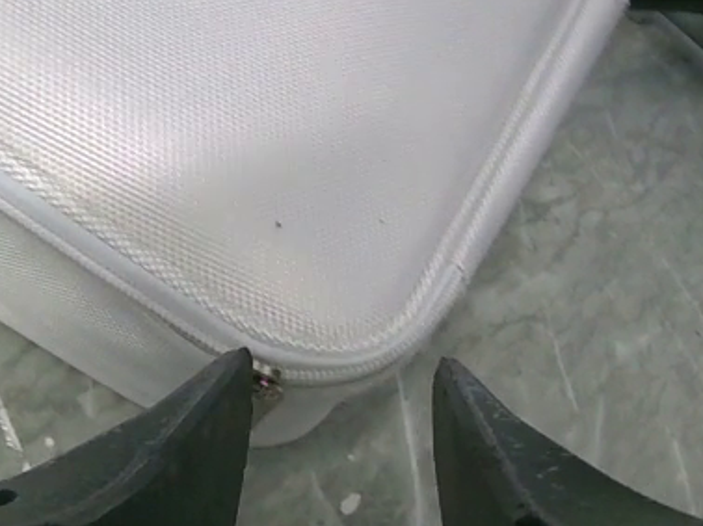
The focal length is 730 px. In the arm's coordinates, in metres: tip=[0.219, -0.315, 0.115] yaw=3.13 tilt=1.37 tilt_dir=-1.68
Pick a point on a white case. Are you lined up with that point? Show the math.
White case: pixel (183, 95)
Where the gripper would land, going straight down: (320, 387)
Offset right in the image ≈ -0.039 m
Offset up in the image ≈ 0.062 m
Image right, in the arm's axes = (cos(yaw), sin(yaw)) = (cos(3.13), sin(3.13)) = (-1.000, 0.012)
Image up, in the arm's axes = (-sin(yaw), cos(yaw)) = (-0.012, -1.000)
Move = offset right × image right + offset up × image up = -0.039 × (-1.000, 0.012) + 0.062 × (-0.012, -1.000) = (0.038, -0.062) m
New position = tip + move = (0.219, -0.315) + (0.038, -0.062) = (0.257, -0.377) m
Length of the move = √(0.038² + (-0.062)²) = 0.073 m
Lined up (within 0.02 m)? 0.073 ≥ 0.02, so no
